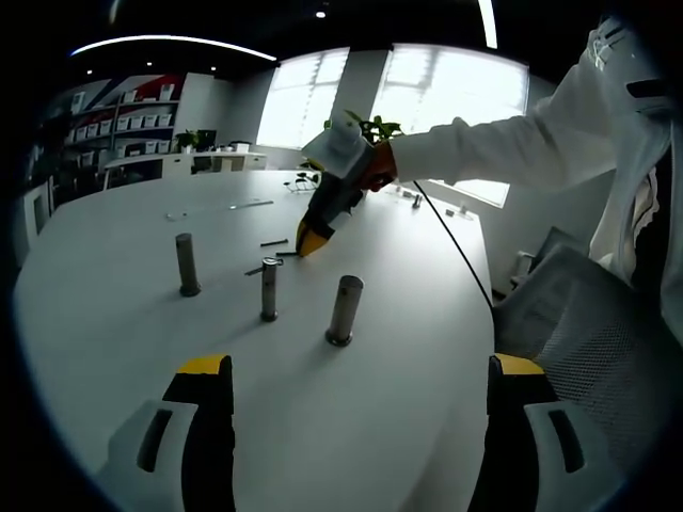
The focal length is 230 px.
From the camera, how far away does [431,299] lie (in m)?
0.32

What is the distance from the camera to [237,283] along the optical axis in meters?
0.24

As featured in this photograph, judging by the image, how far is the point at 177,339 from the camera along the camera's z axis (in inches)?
5.68

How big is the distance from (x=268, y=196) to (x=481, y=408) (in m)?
0.69

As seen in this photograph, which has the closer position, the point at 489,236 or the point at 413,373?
the point at 413,373

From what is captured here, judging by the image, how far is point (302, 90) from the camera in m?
2.84

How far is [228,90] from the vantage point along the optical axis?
11.833 ft

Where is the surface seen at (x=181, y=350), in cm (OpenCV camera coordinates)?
(-14.7, 7.6, 13.8)

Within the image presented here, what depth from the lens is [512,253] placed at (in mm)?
2004

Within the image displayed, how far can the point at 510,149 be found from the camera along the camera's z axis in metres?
0.23

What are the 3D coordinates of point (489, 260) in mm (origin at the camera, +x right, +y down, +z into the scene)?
(1446, -5, 2157)

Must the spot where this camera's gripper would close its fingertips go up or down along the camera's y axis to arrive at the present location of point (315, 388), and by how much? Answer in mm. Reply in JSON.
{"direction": "down", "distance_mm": 40}

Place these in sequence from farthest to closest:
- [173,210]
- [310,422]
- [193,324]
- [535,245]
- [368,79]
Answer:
[368,79] > [535,245] > [173,210] > [193,324] > [310,422]

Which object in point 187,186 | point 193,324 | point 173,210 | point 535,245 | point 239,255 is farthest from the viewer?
point 535,245

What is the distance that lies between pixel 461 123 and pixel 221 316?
0.38 meters

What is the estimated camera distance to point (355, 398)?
0.501 ft

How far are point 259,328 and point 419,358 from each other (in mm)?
159

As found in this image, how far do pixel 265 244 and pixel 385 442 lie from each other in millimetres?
317

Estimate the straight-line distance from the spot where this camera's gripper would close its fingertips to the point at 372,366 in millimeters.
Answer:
80

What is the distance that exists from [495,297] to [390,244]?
2.28 m

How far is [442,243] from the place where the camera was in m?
0.60

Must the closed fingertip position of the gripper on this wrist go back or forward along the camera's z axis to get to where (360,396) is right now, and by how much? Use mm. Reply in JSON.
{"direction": "forward", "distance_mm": 40}

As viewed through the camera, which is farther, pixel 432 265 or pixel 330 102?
pixel 330 102

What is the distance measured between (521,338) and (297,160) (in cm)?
362.5

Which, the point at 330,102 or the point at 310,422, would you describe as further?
the point at 330,102

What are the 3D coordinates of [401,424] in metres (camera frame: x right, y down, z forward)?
(0.035, 0.124, 0.137)

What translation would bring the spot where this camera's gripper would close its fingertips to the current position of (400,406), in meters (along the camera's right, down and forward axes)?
(0.032, 0.058, 0.036)
